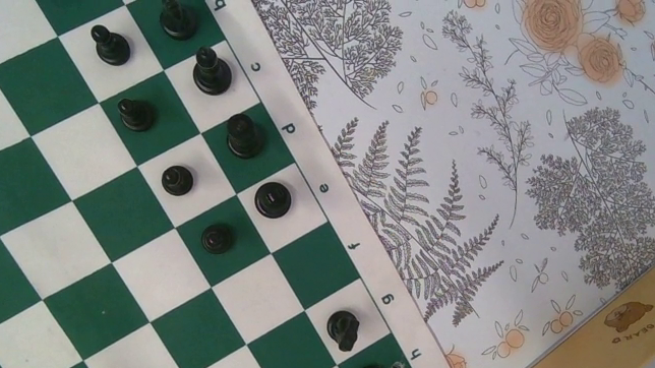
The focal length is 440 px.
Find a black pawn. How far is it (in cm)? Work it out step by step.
Position in the image: (111, 45)
Edge pixels: (91, 37), (128, 57)
Apparent span = sqrt((128 - 91)^2 + (57 - 37)^2) = 42 px
Actual span: about 1.9 cm
Depth = focal length * actual span / apparent span = 440 * 1.9 / 42 = 19.9 cm
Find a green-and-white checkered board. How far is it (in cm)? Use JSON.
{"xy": [96, 334], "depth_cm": 22.7}
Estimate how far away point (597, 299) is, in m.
0.28
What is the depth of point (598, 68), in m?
0.27
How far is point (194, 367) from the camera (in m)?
0.24
